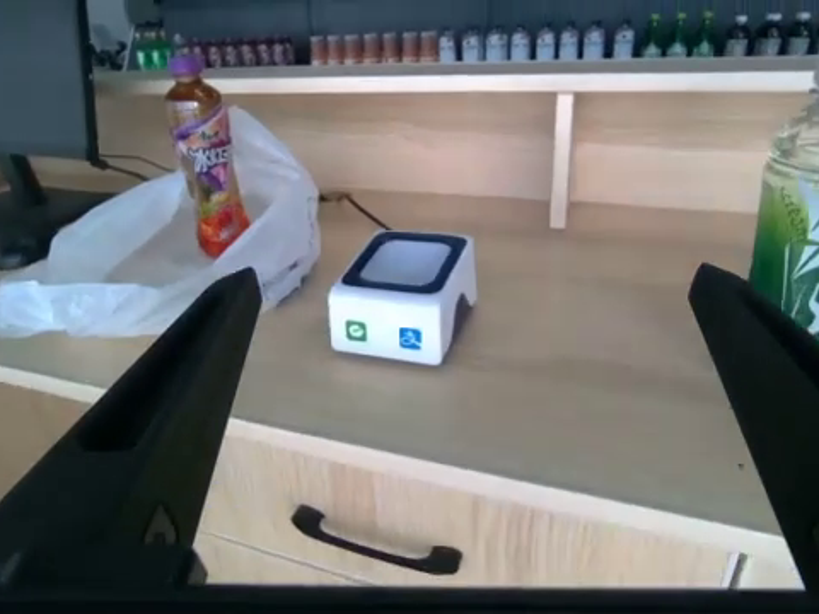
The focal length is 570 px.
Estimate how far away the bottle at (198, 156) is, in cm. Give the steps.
Real size ~ 5.2 cm
Opposite edges: (180, 160), (230, 150)
Size in the image = sqrt((230 - 180)**2 + (160 - 150)**2) = 51 px
Depth = focal length * real size / size in the image = 570 * 5.2 / 51 = 58.1 cm
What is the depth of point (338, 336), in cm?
44.2
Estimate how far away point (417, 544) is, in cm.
39.0
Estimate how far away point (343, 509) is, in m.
0.397
